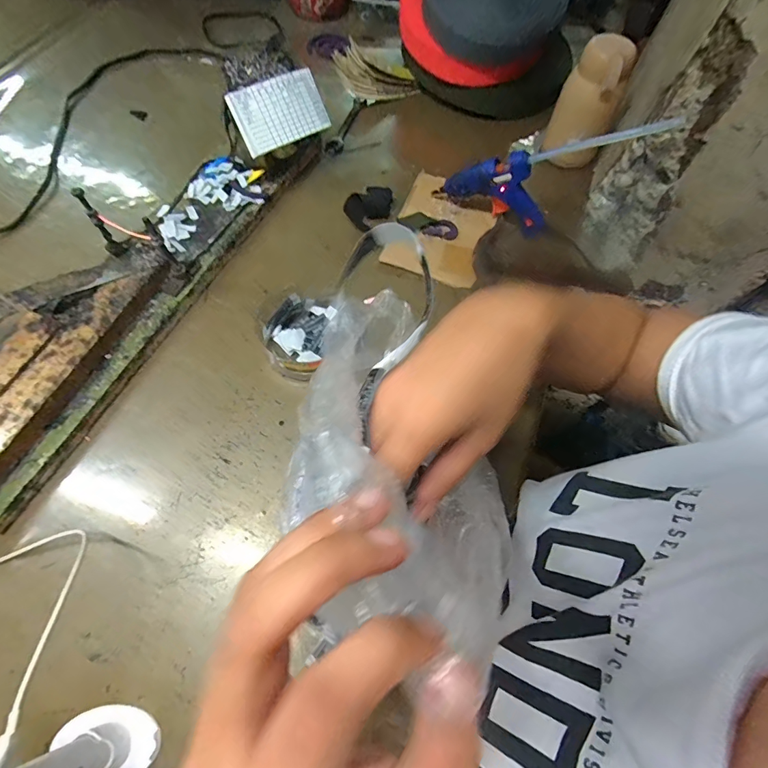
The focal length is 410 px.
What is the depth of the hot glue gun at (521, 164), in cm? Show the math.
Opposite edges: (453, 174), (682, 125)
True size ≈ 26.4 cm
Size in pixels = √((682 − 453)² + (174 − 125)²) = 234 px
Depth = focal length × true size ÷ size in pixels = 410 × 26.4 ÷ 234 = 46.3 cm
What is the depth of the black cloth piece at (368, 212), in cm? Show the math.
Opposite edges: (342, 208), (392, 208)
True size ≈ 6.1 cm
Size in pixels = 392 − 342 = 50 px
Depth = focal length × true size ÷ size in pixels = 410 × 6.1 ÷ 50 = 50.0 cm
